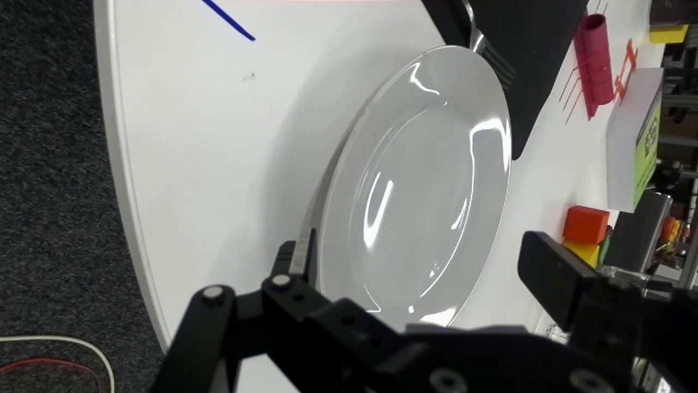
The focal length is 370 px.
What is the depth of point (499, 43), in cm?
32.7
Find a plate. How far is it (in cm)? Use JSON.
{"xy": [420, 190], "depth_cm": 29.0}
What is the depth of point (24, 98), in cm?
67.0
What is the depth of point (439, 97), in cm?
26.8
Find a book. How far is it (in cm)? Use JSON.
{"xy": [630, 142], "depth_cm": 67.9}
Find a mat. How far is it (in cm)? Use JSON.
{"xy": [540, 48], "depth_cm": 38.7}
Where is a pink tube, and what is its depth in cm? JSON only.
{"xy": [596, 59], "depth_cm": 48.4}
